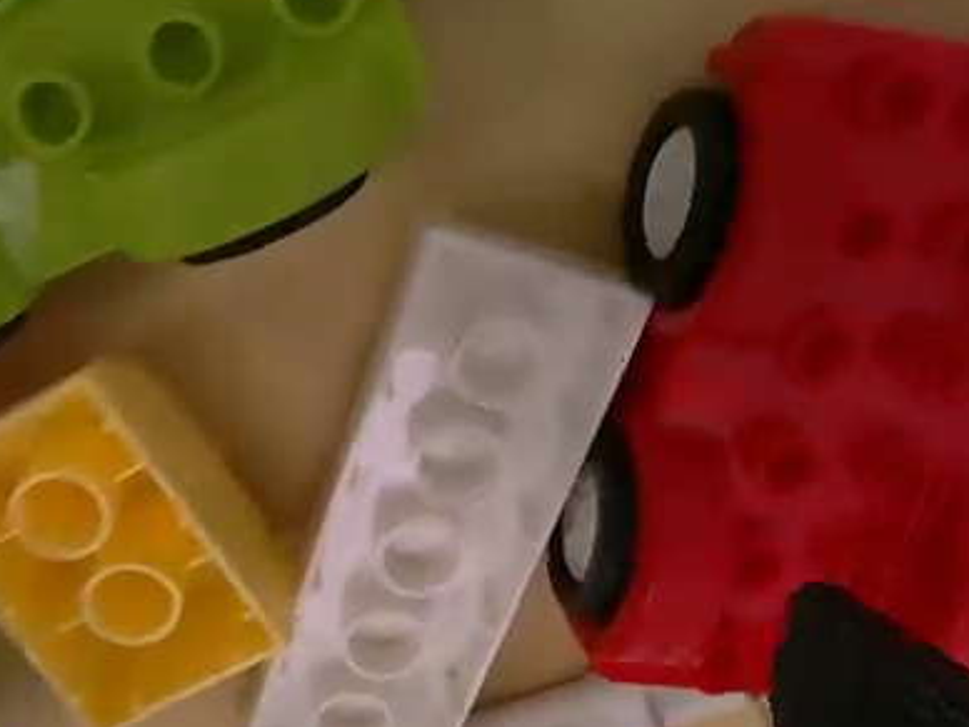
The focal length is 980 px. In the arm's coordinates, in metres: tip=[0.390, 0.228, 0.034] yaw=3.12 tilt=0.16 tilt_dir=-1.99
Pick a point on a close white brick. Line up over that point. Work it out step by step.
Close white brick: at (438, 518)
Going straight down, the gripper lands at: (350, 441)
Error right in the image ≈ 0.013 m
Error up in the image ≈ -0.013 m
Image right, in the arm's axes = (cos(yaw), sin(yaw)) = (cos(3.12), sin(3.12)) = (-1.000, 0.022)
Image up, in the arm's axes = (-sin(yaw), cos(yaw)) = (-0.022, -1.000)
Move = error right × image right + error up × image up = 0.013 × (-1.000, 0.022) + (-0.013) × (-0.022, -1.000) = (-0.013, 0.013) m
Target = tip + move = (0.390, 0.228) + (-0.013, 0.013) = (0.377, 0.241) m
Length of the move = √((-0.013)² + 0.013²) = 0.018 m
Already lined up (within 0.02 m)? 0.018 < 0.02, so yes
